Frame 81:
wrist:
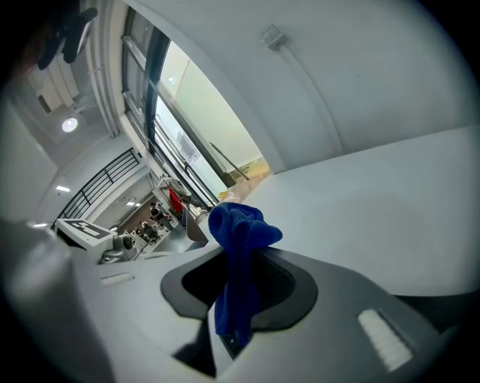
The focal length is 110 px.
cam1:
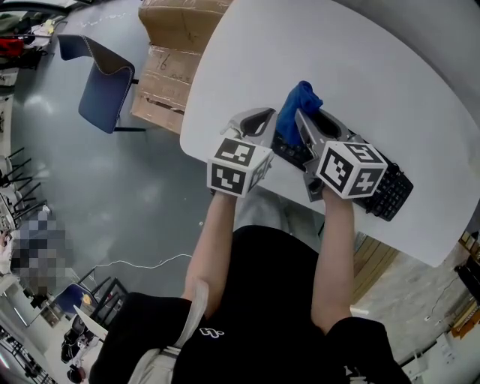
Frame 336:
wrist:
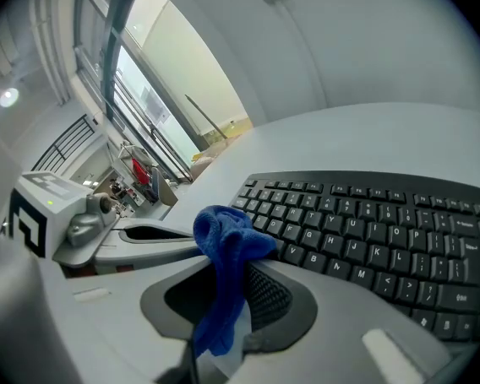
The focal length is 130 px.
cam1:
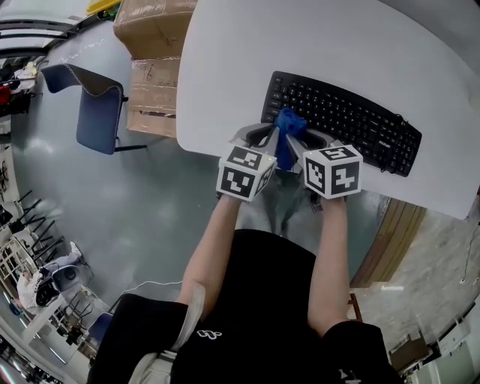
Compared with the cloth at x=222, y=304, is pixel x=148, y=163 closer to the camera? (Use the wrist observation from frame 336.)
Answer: no
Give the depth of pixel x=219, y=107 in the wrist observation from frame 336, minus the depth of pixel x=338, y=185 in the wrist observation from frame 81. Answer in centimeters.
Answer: 78.9 centimetres
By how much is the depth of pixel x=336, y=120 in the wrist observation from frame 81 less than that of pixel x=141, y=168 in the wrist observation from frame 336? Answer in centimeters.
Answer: 174.0 centimetres
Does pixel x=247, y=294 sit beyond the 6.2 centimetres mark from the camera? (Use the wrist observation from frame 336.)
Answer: yes
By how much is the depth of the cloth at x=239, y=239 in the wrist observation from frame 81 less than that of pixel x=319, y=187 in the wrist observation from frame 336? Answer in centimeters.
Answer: 3.9 centimetres
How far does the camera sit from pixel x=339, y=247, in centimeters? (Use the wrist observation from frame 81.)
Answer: about 12.3 centimetres
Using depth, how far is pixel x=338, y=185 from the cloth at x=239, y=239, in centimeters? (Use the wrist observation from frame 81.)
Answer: about 26.7 centimetres
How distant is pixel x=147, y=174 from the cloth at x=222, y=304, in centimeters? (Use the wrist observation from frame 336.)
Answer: about 278.3 centimetres
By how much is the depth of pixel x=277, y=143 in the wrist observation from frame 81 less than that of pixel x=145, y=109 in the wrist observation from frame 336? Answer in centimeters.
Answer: 83.7 centimetres
